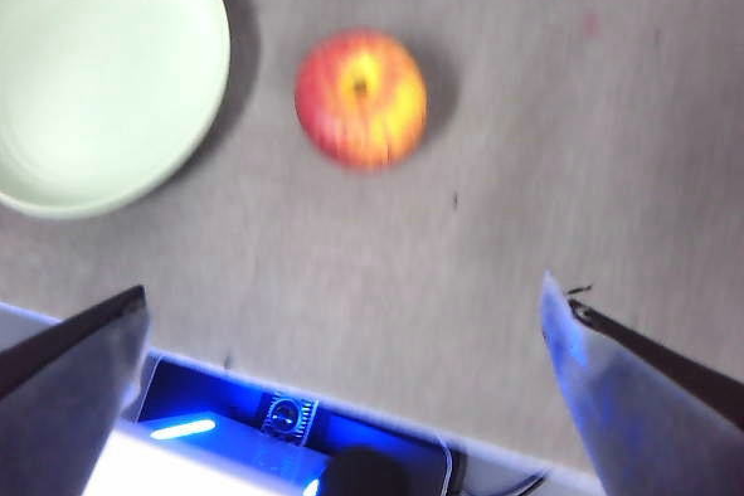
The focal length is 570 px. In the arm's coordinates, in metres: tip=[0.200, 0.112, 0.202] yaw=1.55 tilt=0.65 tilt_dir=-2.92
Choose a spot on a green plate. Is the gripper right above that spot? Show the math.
Green plate: pixel (91, 63)
Going straight down, the gripper lands at: (408, 328)
Error right in the image ≈ -0.214 m
Error up in the image ≈ 0.175 m
Image right, in the arm's axes = (cos(yaw), sin(yaw)) = (cos(1.55), sin(1.55)) = (0.021, 1.000)
Image up, in the arm's axes = (-sin(yaw), cos(yaw)) = (-1.000, 0.021)
Move = error right · image right + error up · image up = -0.214 · (0.021, 1.000) + 0.175 · (-1.000, 0.021) = (-0.179, -0.210) m
Target = tip + move = (0.200, 0.112) + (-0.179, -0.210) = (0.021, -0.098) m
Distance to move = √((-0.179)² + (-0.210)²) = 0.276 m
Lined up (within 0.02 m)? 0.276 ≥ 0.02, so no
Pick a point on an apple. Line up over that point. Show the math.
Apple: pixel (363, 98)
Going straight down, the gripper lands at: (408, 328)
Error right in the image ≈ -0.017 m
Error up in the image ≈ 0.112 m
Image right, in the arm's axes = (cos(yaw), sin(yaw)) = (cos(1.55), sin(1.55)) = (0.021, 1.000)
Image up, in the arm's axes = (-sin(yaw), cos(yaw)) = (-1.000, 0.021)
Move = error right · image right + error up · image up = -0.017 · (0.021, 1.000) + 0.112 · (-1.000, 0.021) = (-0.112, -0.015) m
Target = tip + move = (0.200, 0.112) + (-0.112, -0.015) = (0.088, 0.097) m
Distance to move = √((-0.112)² + (-0.015)²) = 0.113 m
Lined up before the move (within 0.02 m)? 0.113 ≥ 0.02, so no
